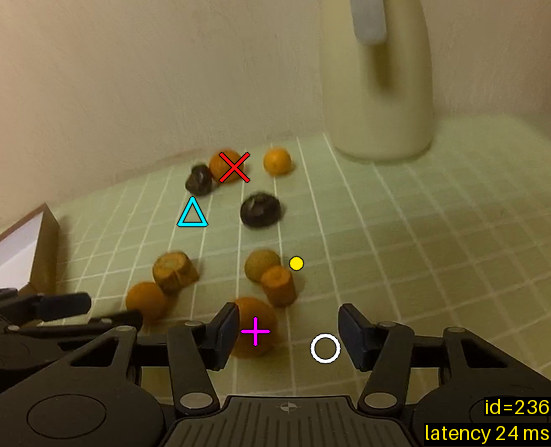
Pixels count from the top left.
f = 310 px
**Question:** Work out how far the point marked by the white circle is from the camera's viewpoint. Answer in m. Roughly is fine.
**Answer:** 0.20

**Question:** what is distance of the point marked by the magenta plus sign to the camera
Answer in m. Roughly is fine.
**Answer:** 0.19

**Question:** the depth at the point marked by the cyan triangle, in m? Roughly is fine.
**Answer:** 0.36

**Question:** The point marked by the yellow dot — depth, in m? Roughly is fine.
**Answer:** 0.26

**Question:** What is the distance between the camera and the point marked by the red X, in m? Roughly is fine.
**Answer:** 0.37

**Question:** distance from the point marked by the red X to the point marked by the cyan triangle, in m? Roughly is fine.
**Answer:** 0.07

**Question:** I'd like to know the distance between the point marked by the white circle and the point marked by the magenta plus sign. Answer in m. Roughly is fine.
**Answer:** 0.05

